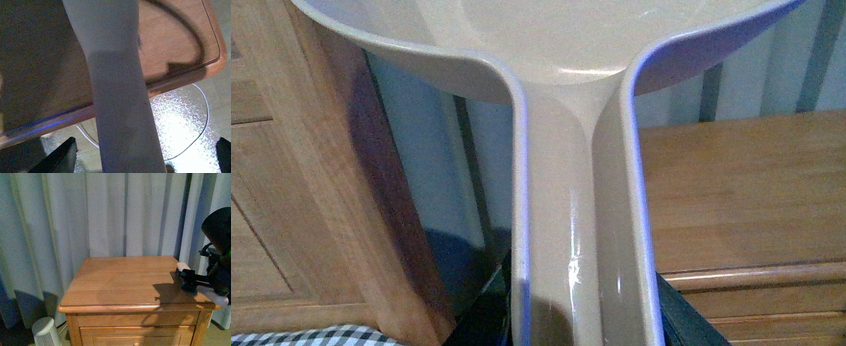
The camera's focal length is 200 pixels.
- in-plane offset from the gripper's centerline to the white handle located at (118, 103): left by 1 cm, up by 2 cm
